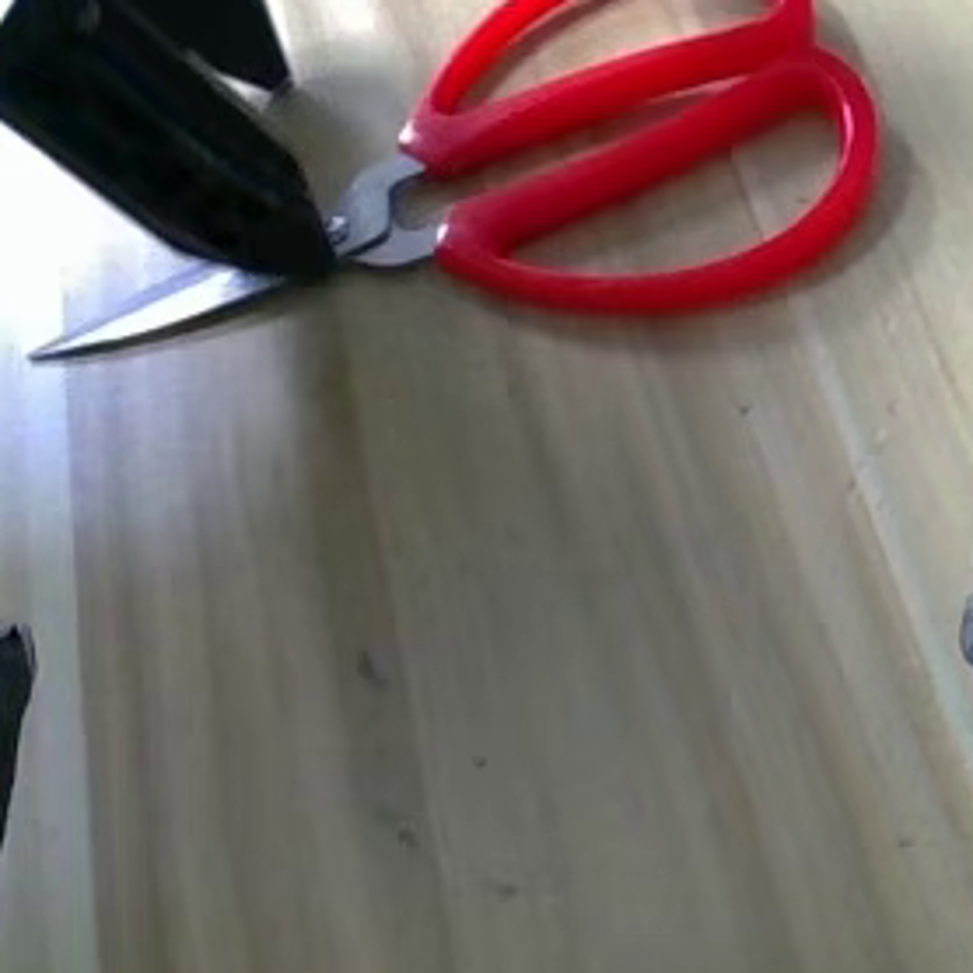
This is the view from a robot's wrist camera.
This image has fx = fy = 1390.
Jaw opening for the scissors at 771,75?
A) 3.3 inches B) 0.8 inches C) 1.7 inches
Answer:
A)
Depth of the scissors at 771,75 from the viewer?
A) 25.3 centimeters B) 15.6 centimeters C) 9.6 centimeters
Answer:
A)
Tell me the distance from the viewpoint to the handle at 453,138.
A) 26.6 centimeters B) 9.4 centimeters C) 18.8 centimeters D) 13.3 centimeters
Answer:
A)
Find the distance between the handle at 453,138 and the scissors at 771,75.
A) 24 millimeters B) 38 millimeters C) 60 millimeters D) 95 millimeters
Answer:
C)
